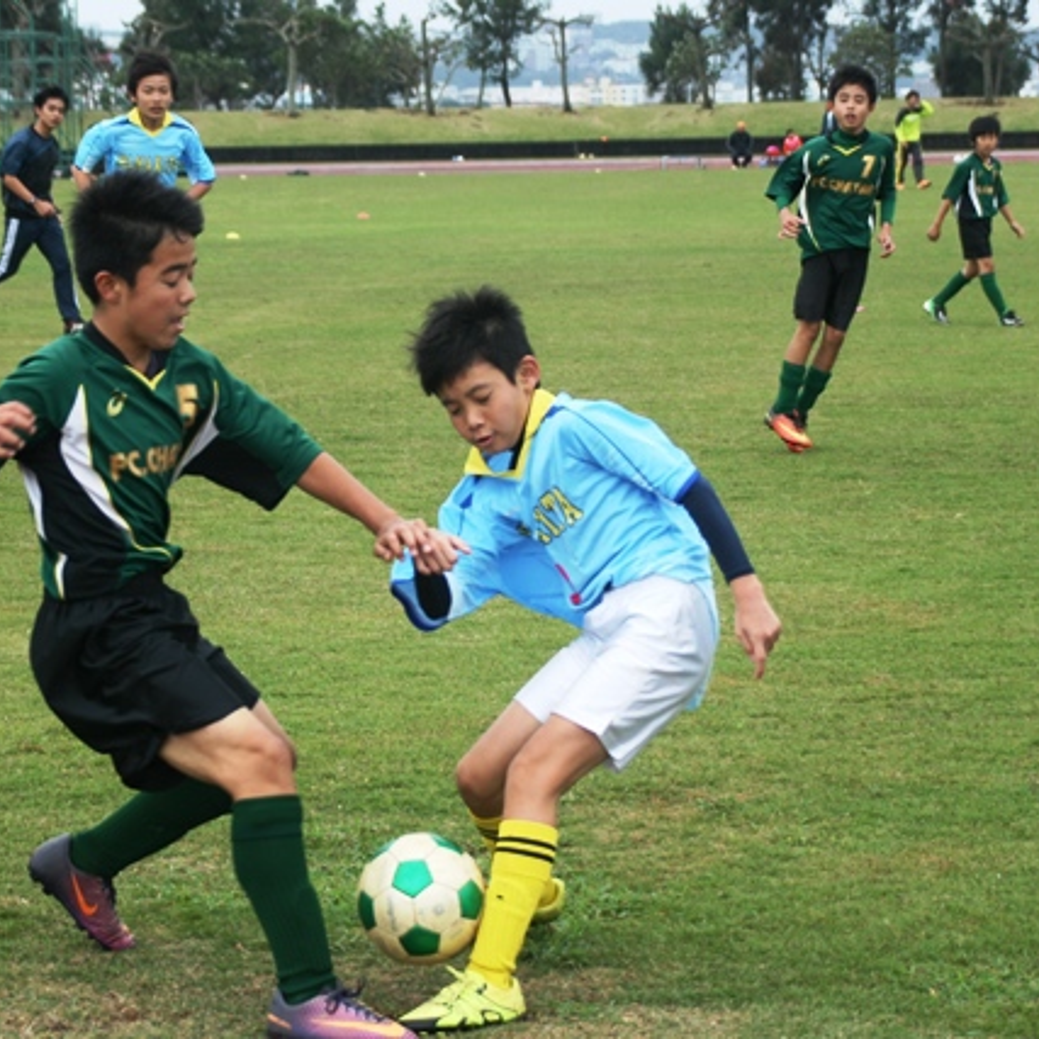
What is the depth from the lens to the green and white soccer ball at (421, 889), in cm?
412.5
